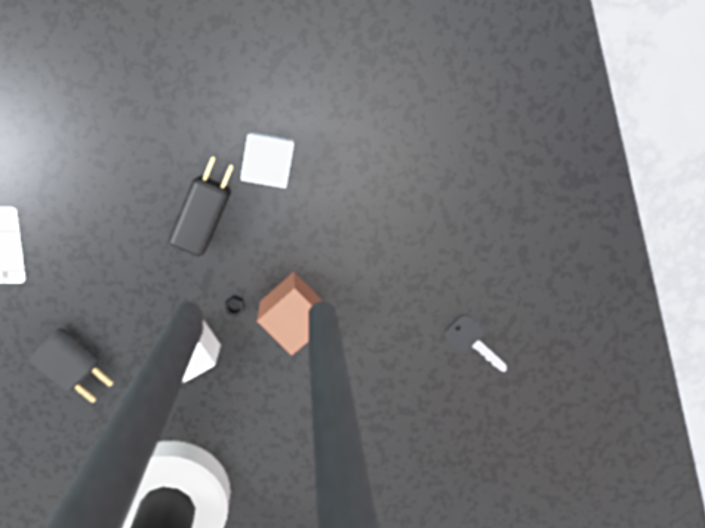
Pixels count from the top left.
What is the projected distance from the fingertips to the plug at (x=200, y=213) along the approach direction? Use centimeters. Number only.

19.1

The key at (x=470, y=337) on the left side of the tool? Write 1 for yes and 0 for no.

0

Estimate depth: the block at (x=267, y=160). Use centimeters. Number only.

29.4

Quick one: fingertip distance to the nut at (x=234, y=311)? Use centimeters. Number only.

23.4

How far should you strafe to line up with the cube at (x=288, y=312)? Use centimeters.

right by 0.5

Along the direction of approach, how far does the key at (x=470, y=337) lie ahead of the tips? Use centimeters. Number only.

21.4

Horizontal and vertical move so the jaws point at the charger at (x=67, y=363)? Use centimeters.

left by 15.2, down by 12.6

